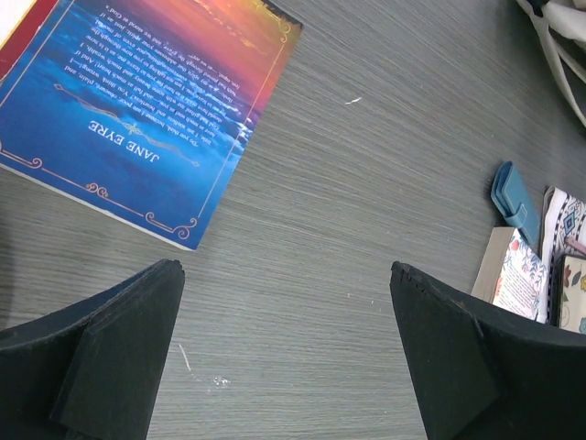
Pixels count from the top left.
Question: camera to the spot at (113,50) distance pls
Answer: 0.233 m.

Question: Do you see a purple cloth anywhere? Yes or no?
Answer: No.

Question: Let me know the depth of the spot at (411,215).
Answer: 0.416 m.

